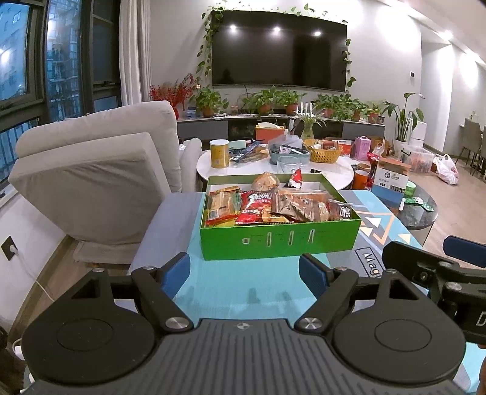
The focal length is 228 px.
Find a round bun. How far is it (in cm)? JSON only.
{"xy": [267, 182], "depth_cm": 45.7}
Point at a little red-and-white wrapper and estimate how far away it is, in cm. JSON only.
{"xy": [296, 179], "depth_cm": 52.2}
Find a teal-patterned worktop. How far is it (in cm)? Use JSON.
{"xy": [243, 285], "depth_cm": 33.5}
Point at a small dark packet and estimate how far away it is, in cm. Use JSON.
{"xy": [345, 211], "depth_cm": 37.8}
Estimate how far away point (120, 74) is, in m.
1.739
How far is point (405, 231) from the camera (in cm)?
42.5
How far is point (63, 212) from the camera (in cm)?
62.4
